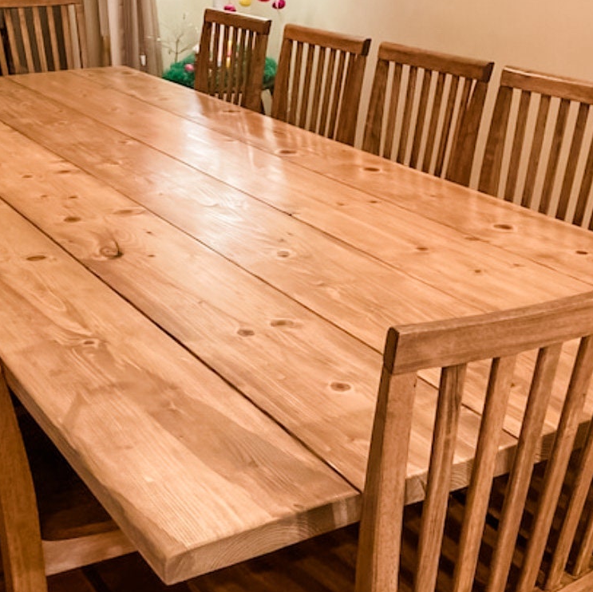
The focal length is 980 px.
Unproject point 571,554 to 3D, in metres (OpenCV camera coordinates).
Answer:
(0.35, 0.33, 1.23)

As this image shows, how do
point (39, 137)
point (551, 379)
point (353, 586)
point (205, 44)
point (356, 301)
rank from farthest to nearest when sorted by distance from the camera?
1. point (205, 44)
2. point (39, 137)
3. point (356, 301)
4. point (353, 586)
5. point (551, 379)

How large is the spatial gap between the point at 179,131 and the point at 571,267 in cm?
124

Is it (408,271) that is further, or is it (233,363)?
(408,271)

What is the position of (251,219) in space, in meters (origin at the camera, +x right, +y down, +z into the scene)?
(-0.09, -0.14, 1.89)

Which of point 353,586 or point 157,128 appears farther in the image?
point 157,128

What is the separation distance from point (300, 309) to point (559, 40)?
6.77ft

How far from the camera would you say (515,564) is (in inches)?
48.0

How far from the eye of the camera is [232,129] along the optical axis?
257 centimetres

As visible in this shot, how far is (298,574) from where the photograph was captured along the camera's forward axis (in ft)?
4.21

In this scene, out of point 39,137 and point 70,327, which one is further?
point 39,137

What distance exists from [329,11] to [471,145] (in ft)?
7.31

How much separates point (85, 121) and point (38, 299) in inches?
48.6

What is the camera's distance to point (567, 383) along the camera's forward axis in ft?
4.05

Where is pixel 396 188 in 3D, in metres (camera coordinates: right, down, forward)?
(0.22, -0.23, 2.12)

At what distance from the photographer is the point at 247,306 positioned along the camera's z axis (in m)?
1.49

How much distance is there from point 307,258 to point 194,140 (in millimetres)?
873

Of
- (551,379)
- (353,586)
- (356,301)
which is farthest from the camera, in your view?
(356,301)

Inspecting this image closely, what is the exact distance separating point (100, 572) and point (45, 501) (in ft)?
1.96

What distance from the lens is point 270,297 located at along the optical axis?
1.52m

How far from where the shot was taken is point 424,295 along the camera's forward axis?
153 centimetres

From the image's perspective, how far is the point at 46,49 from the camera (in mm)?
4919

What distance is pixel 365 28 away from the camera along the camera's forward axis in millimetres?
4100
